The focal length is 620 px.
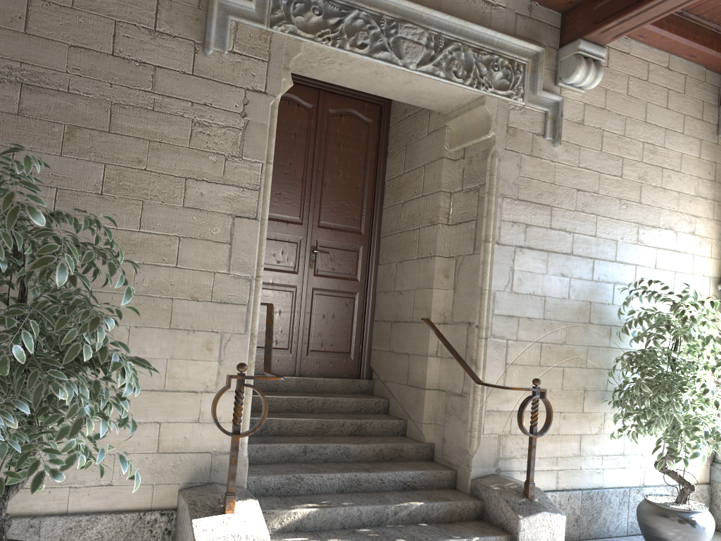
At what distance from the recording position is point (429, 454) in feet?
12.4

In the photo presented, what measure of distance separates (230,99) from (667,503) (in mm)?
3212

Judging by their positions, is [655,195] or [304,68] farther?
[655,195]

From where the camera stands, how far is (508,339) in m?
3.57

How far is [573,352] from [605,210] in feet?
3.03

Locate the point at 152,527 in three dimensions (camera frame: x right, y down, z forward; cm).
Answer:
(-90, 99, 271)

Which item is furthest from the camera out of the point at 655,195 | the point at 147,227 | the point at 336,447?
the point at 655,195

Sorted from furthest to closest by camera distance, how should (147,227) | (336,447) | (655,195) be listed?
(655,195) > (336,447) > (147,227)

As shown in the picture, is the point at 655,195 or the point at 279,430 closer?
the point at 279,430

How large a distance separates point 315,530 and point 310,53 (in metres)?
2.34

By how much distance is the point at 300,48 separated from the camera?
3.04 metres

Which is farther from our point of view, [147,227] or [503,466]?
[503,466]

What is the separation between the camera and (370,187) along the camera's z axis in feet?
14.9

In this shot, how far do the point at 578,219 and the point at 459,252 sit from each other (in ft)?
2.51

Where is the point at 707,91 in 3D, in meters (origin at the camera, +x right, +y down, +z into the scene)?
(2.41, -1.44, 4.33)

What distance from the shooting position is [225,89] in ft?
9.45

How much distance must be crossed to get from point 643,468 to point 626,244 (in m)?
1.45

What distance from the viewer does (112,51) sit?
2.67 meters

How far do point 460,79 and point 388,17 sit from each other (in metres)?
0.51

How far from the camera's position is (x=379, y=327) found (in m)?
4.42

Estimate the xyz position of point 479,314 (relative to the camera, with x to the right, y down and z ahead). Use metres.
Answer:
(0.67, 0.08, 3.52)

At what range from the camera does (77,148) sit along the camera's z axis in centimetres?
261

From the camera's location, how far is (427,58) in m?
3.33
